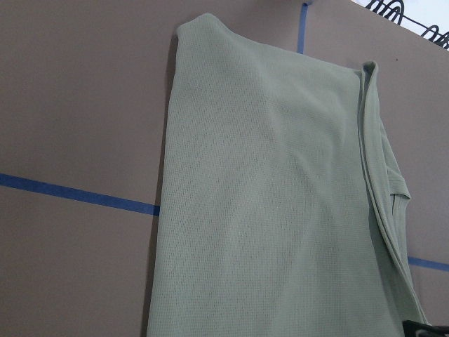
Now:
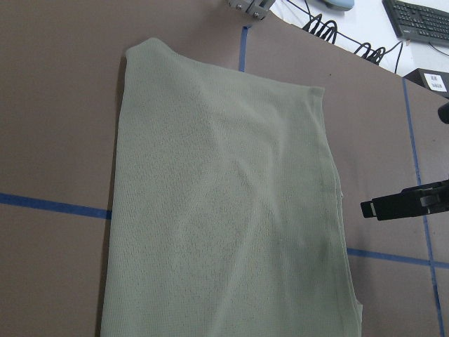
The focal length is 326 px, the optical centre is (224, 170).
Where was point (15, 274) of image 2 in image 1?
[58, 274]
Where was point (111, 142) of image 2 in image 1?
[160, 130]
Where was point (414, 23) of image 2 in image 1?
out of view
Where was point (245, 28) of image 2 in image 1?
[305, 5]
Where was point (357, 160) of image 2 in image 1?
[424, 157]
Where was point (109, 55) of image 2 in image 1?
[159, 32]
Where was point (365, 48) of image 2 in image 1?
[431, 32]
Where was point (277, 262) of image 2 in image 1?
[336, 270]
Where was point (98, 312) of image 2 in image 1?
[144, 319]
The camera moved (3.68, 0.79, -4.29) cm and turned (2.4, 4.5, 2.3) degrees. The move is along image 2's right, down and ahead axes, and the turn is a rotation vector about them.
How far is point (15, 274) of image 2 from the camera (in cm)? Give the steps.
In image 1: (58, 274)
Lens distortion: small
Corrected for the turn = (58, 274) rotated by (-2.4, -4.5, -2.3) degrees = (26, 302)
Disparity in y = 302 - 274 = 28 px
Pixels from centre = 302 - 170 = 132 px
Depth = (focal length * move down - pixels from centre * move ahead) / disparity = (326 * 0.79 - 132 * (-4.29)) / 28 = (257.54 - (-566.28)) / 28 = 823.82 / 28 = 29.4 cm
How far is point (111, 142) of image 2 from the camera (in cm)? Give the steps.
In image 1: (160, 130)
Lens distortion: small
Corrected for the turn = (160, 130) rotated by (-2.4, -4.5, -2.3) degrees = (132, 146)
Disparity in x = 132 - 111 = 21 px
Pixels from centre = 132 - 224 = -92 px
Depth = (focal length * move right - pixels from centre * move ahead) / disparity = (326 * 3.68 - (-92) * (-4.29)) / 21 = (1199.68 - 394.68) / 21 = 805 / 21 = 38.3 cm
